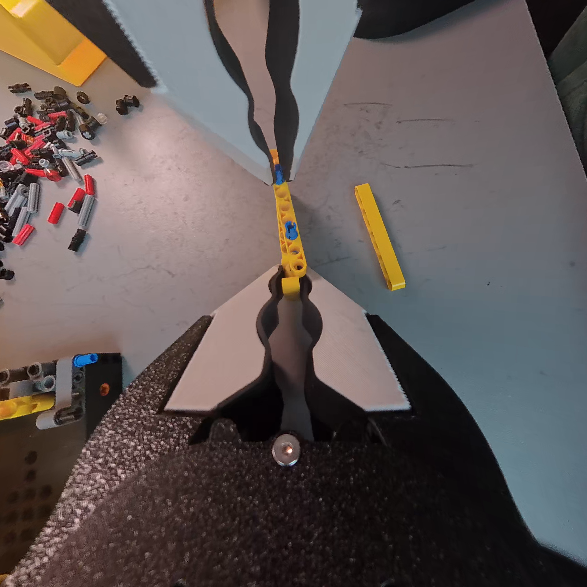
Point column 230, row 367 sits 2.9 inches from the camera.
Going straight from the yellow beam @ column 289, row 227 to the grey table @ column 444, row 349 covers 4.3 inches.
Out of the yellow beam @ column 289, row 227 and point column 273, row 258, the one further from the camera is point column 273, row 258.
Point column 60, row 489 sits 4.5 inches from the camera.
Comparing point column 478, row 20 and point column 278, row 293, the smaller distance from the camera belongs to point column 278, row 293.
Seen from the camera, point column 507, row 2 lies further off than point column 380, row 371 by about 4.5 inches.
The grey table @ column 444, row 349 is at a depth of 5.4 inches.
